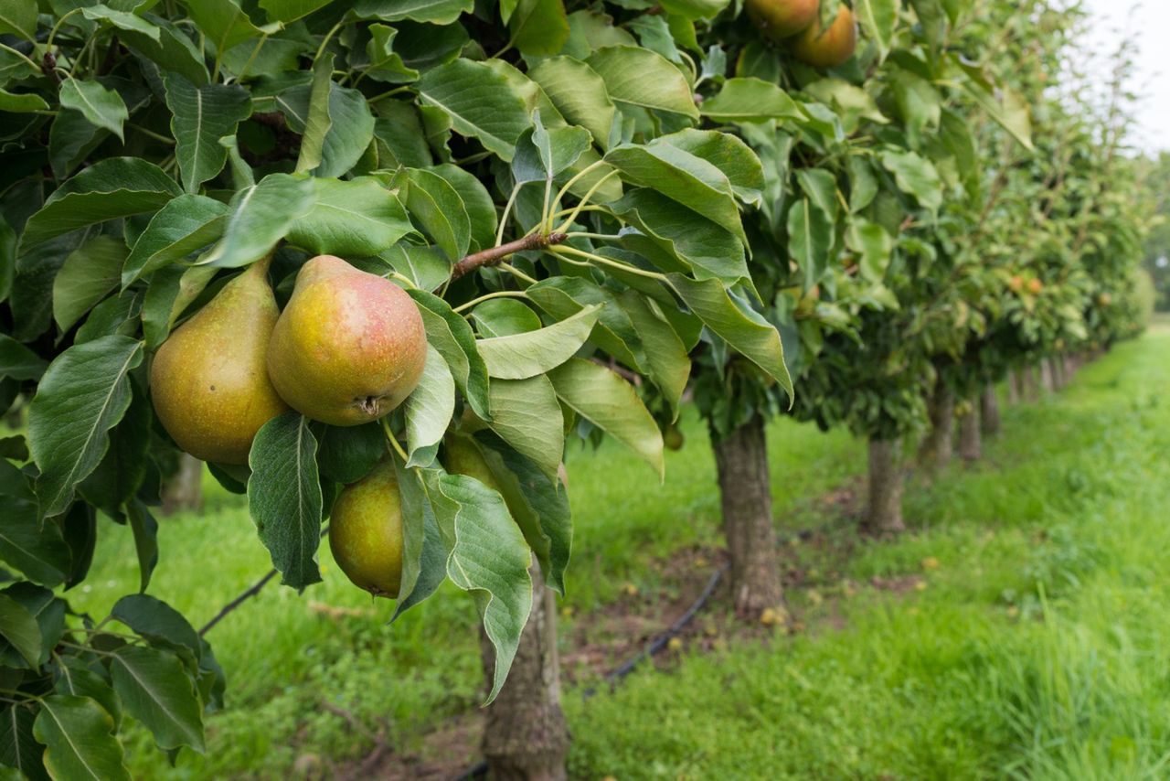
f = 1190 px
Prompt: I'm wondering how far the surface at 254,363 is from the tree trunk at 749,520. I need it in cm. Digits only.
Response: 266.8

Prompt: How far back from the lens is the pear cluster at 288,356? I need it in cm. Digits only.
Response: 56.5

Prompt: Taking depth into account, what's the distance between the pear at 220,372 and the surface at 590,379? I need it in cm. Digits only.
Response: 21.8

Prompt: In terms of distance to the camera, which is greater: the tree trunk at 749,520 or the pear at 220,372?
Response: tree trunk

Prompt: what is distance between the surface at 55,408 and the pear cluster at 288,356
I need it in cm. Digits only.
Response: 14.2

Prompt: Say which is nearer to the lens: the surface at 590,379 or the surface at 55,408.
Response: surface at 55,408

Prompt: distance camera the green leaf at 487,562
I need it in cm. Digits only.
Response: 59.1

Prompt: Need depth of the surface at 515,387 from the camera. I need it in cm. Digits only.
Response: 65.3

